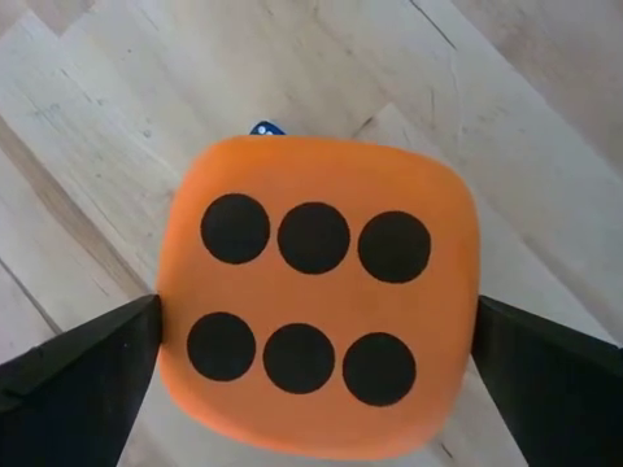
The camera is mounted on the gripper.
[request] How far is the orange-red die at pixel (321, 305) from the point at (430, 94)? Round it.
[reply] 12 cm
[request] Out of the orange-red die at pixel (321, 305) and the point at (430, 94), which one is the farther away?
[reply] The point at (430, 94)
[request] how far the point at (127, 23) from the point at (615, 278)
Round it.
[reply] 23 cm
